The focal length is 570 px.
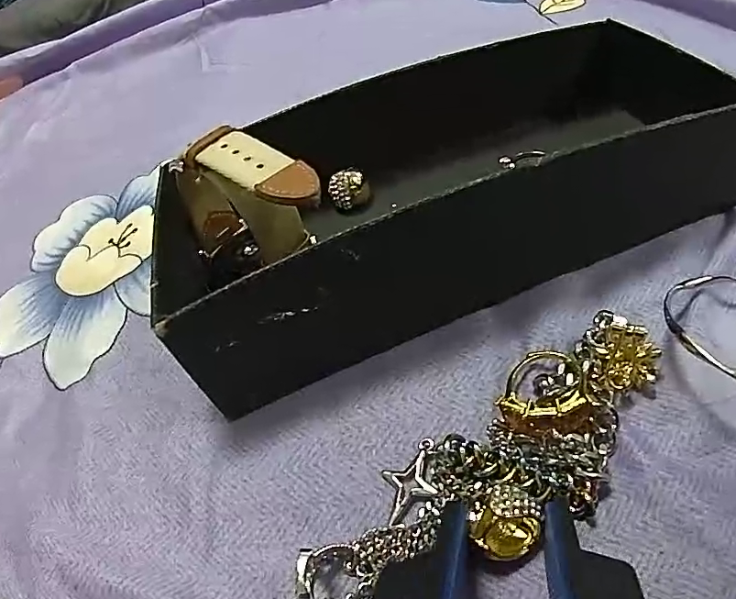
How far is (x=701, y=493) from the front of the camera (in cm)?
10.8

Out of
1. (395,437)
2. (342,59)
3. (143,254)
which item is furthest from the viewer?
(342,59)

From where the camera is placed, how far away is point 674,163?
148 mm

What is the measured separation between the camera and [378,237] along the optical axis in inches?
5.42

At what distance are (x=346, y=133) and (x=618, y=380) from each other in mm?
138

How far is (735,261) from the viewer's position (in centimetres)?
15.1

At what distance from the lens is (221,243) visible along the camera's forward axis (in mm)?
211

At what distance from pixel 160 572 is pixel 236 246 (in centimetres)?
11.8

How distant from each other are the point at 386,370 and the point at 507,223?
5.3 centimetres

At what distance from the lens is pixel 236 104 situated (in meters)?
0.315

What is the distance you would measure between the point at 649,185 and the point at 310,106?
4.85 inches

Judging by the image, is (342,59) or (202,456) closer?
(202,456)

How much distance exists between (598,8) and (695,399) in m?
0.296

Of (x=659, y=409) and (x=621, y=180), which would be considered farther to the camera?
(x=621, y=180)

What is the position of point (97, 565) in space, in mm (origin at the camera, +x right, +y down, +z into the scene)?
(-80, 68, 132)

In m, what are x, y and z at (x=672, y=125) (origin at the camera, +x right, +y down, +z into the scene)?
(0.083, -0.053, 0.138)

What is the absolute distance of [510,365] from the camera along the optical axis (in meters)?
0.150

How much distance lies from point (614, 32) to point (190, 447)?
22.8 centimetres

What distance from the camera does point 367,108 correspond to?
209mm

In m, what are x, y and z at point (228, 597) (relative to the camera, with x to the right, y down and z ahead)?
(-0.038, 0.071, 0.122)

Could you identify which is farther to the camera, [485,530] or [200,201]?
[200,201]

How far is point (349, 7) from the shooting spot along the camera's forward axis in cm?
39.5

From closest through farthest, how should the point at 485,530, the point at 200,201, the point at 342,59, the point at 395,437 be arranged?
the point at 485,530
the point at 395,437
the point at 200,201
the point at 342,59
